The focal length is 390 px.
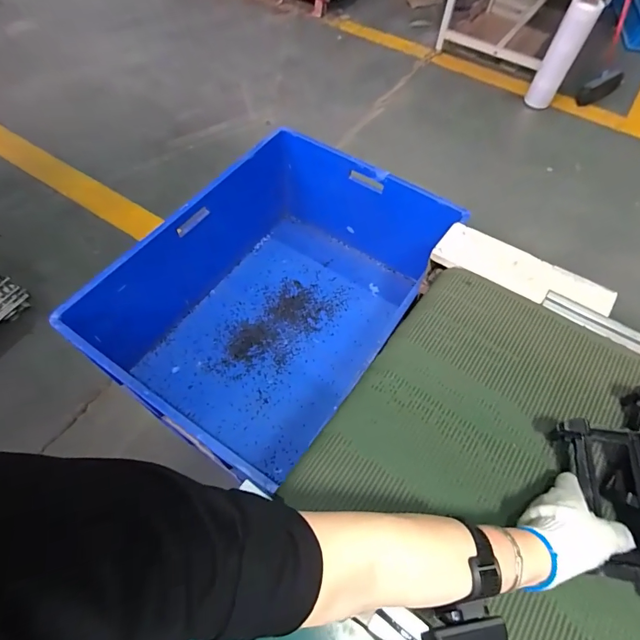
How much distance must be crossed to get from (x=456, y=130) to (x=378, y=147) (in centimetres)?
42.3

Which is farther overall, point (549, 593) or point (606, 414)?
point (606, 414)

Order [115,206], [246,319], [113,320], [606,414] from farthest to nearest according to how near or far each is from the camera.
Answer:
[115,206] > [246,319] > [113,320] > [606,414]

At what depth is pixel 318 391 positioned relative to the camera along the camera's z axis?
107.1 centimetres

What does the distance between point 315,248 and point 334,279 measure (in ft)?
0.439

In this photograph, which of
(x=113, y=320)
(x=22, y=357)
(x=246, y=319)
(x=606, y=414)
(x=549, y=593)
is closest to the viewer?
(x=549, y=593)

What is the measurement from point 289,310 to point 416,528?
0.913 metres

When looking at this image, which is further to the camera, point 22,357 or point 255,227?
point 22,357

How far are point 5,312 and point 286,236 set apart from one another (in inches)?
39.34

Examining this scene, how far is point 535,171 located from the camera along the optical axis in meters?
1.949

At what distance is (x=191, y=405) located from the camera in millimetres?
1041

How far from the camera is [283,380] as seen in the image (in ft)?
3.596

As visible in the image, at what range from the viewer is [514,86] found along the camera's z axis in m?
2.337

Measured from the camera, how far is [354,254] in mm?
1305

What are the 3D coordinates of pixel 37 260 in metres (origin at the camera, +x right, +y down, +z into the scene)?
(-1.140, -0.239, 1.591)

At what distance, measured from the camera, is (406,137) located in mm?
2186

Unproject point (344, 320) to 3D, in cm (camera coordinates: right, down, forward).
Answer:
(7.5, 0.1, 119.3)

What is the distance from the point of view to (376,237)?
1.224 meters

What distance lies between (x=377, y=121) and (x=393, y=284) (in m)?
1.381

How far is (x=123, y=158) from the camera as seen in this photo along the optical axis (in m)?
1.975

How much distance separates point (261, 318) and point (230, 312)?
3.76 inches

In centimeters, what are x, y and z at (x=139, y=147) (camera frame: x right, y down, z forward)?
(-91.9, -87.9, 200.7)

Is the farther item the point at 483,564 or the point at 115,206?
the point at 115,206
